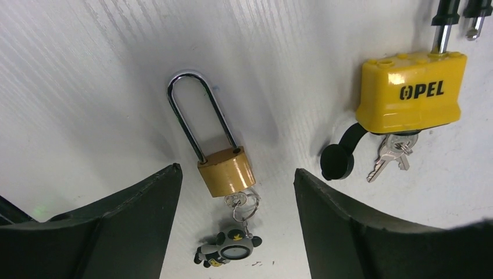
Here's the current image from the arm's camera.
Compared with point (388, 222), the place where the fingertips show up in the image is higher.
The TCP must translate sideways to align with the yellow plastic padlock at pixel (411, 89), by 87 mm right.
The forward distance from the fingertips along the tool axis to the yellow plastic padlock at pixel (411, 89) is 18 mm.
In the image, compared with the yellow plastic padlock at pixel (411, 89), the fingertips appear lower.
